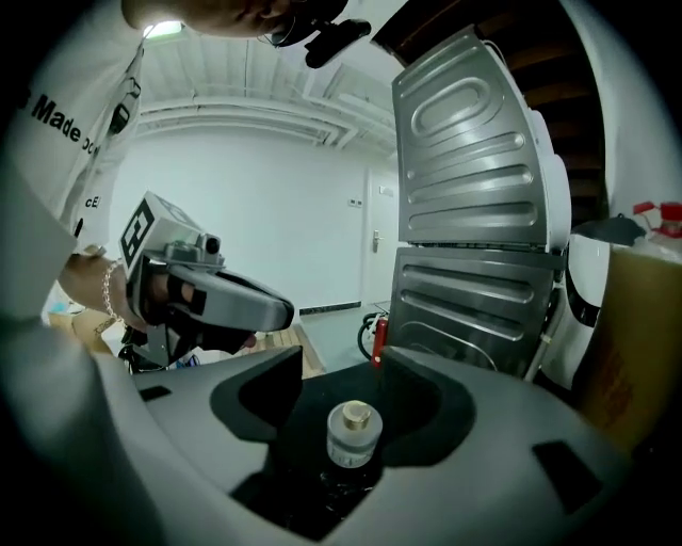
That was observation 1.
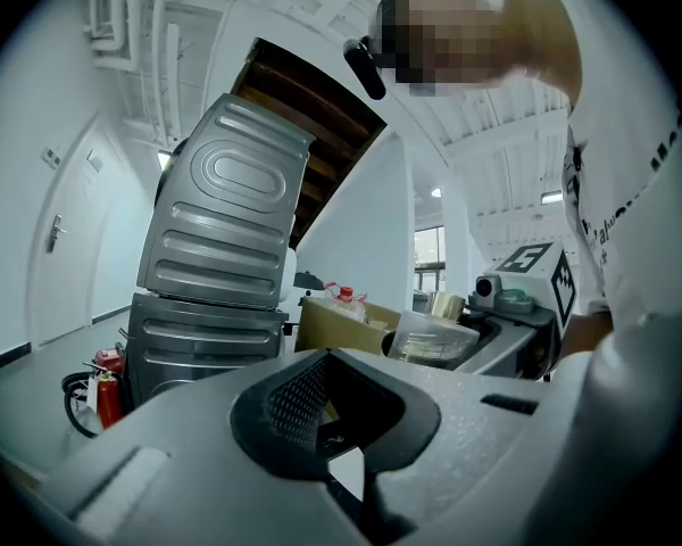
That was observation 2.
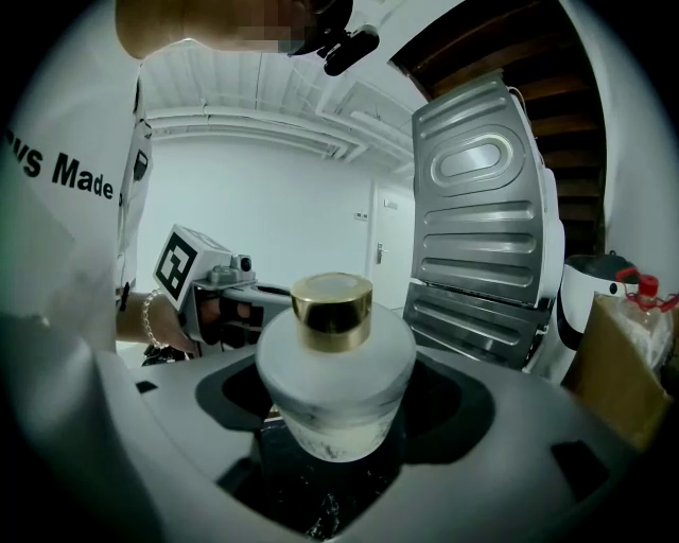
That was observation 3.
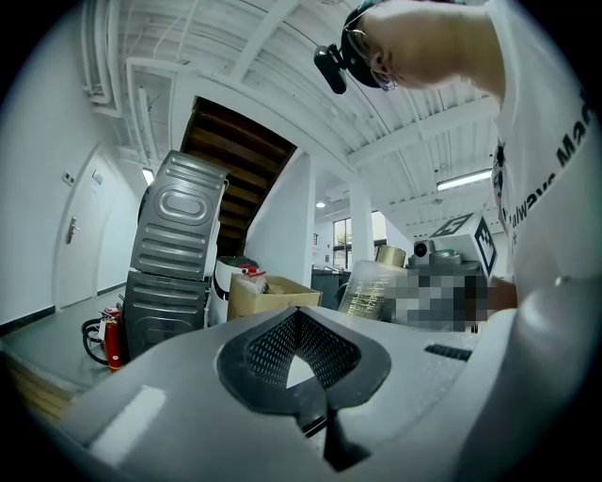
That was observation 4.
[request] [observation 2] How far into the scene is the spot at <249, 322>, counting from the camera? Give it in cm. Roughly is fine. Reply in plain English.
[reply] Somewhere near 53 cm.
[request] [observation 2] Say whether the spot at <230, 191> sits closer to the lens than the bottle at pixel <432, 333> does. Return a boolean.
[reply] False
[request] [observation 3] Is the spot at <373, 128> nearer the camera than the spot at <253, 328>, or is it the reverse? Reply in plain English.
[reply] The nearer one is the spot at <253, 328>.
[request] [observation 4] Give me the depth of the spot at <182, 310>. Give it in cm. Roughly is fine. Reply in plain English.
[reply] 67 cm or so.
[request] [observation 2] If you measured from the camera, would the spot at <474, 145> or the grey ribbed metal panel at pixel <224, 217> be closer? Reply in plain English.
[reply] Closer: the grey ribbed metal panel at pixel <224, 217>
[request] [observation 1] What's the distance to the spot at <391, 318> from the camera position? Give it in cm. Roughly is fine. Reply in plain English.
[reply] Around 63 cm.
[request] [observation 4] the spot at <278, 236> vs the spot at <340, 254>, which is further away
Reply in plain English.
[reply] The farther one is the spot at <340, 254>.
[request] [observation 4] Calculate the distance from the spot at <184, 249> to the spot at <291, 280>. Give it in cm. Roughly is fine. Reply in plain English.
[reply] Roughly 96 cm.
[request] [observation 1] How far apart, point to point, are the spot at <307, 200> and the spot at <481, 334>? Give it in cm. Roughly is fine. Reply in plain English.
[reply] Straight line: 200 cm.
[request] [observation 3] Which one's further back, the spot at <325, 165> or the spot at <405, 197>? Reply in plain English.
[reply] The spot at <405, 197> sits farther back.
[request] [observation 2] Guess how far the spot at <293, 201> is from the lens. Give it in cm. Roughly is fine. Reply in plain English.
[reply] Estimated at 65 cm.
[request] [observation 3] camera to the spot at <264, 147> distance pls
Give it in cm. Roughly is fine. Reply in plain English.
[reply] Its depth is about 154 cm.
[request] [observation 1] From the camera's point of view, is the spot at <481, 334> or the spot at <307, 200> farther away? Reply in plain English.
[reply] The more distant is the spot at <307, 200>.
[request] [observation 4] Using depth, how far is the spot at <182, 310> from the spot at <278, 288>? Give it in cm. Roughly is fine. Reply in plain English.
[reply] approx 87 cm
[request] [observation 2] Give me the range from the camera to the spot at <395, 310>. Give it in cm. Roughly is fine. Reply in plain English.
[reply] Roughly 113 cm.
